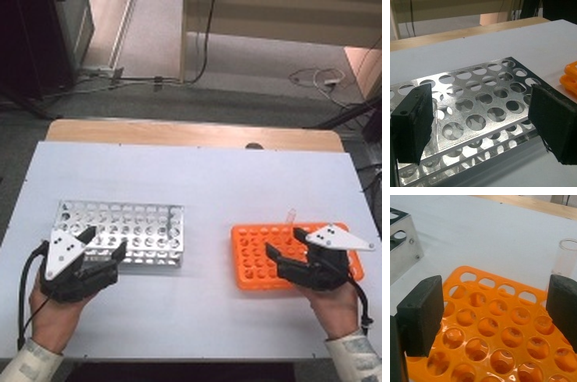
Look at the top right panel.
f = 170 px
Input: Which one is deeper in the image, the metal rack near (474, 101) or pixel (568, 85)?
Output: pixel (568, 85)
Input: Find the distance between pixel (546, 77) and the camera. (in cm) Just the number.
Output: 35.5
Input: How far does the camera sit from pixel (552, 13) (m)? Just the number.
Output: 1.368
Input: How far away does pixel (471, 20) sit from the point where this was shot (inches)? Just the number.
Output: 92.1
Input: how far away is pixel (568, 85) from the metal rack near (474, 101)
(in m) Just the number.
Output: 0.207
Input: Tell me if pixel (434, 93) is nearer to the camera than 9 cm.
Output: no
